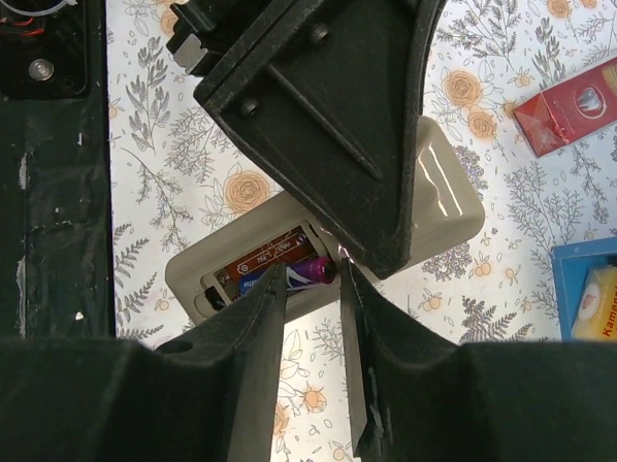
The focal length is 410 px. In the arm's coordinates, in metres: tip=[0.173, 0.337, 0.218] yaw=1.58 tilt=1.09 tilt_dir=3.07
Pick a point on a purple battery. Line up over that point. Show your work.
Purple battery: at (318, 271)
Where the gripper would land: (311, 272)
Offset right in the picture ≈ 0.002 m
Offset up in the picture ≈ 0.000 m
Picture right, in the arm's axes = (cos(yaw), sin(yaw)) = (cos(1.58), sin(1.58)) = (-0.009, 1.000)
Picture up, in the arm's axes = (-sin(yaw), cos(yaw)) = (-1.000, -0.009)
Move = offset right * picture right + offset up * picture up = 0.002 * (-0.009, 1.000) + 0.000 * (-1.000, -0.009) = (0.000, 0.002) m
Goal = tip + move = (0.173, 0.337) + (0.000, 0.002) = (0.173, 0.339) m
Distance to move = sqrt(0.000^2 + 0.002^2) = 0.002 m
Lined up before moving (within 0.02 m)? 0.002 < 0.02, so yes
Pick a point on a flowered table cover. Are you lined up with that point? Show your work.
Flowered table cover: at (519, 28)
Where the gripper would land: (311, 272)
Offset right in the picture ≈ 0.245 m
Offset up in the picture ≈ 0.276 m
Picture right, in the arm's axes = (cos(yaw), sin(yaw)) = (cos(1.58), sin(1.58)) = (-0.009, 1.000)
Picture up, in the arm's axes = (-sin(yaw), cos(yaw)) = (-1.000, -0.009)
Move = offset right * picture right + offset up * picture up = 0.245 * (-0.009, 1.000) + 0.276 * (-1.000, -0.009) = (-0.278, 0.243) m
Goal = tip + move = (0.173, 0.337) + (-0.278, 0.243) = (-0.105, 0.580) m
Distance to move = sqrt((-0.278)^2 + 0.243^2) = 0.369 m
Lined up (within 0.02 m)? 0.369 >= 0.02, so no
